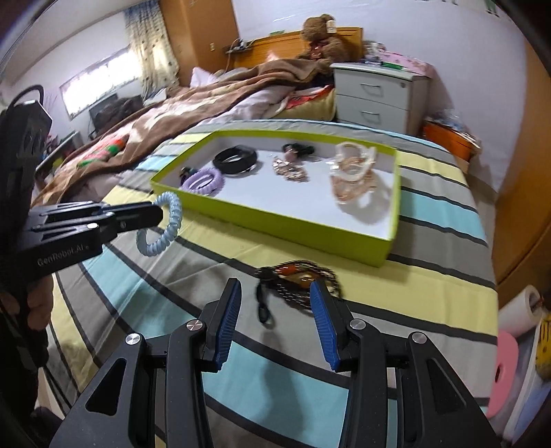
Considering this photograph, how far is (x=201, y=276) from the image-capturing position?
0.170 metres

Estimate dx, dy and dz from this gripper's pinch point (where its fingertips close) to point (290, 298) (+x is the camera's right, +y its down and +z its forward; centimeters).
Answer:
(1.0, 1.1, 1.6)

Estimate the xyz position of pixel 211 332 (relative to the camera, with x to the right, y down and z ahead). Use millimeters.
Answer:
(-24, 39, 74)

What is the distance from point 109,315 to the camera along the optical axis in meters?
0.149

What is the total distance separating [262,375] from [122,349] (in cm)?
8.9

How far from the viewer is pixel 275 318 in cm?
13.8

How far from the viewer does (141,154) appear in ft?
1.822

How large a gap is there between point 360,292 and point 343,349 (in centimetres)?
8.0

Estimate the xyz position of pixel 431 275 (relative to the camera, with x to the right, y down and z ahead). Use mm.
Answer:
(127, 35, 134)

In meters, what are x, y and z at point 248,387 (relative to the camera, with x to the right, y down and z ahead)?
(-0.016, 0.099, 0.107)

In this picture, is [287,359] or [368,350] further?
[287,359]

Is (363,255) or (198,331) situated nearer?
(198,331)

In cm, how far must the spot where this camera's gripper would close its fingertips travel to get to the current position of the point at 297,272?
2.8

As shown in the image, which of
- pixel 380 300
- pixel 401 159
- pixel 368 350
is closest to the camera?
pixel 368 350

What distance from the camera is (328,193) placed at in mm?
214

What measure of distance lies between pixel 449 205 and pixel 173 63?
2.959 m

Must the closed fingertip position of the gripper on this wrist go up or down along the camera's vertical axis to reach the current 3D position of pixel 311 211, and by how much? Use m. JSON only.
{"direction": "up", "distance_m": 0.055}

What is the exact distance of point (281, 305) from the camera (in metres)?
0.145

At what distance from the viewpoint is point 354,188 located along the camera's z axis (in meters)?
0.177

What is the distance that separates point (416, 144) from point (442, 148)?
56 millimetres

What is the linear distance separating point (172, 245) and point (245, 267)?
0.086 m

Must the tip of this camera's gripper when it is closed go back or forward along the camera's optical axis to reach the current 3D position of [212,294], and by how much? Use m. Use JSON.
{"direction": "forward", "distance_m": 0.028}

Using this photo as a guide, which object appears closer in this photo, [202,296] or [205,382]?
[205,382]

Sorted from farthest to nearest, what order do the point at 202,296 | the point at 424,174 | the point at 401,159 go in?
the point at 401,159
the point at 424,174
the point at 202,296

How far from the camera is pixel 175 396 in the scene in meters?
0.042

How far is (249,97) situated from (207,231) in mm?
758

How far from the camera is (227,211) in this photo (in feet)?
0.618
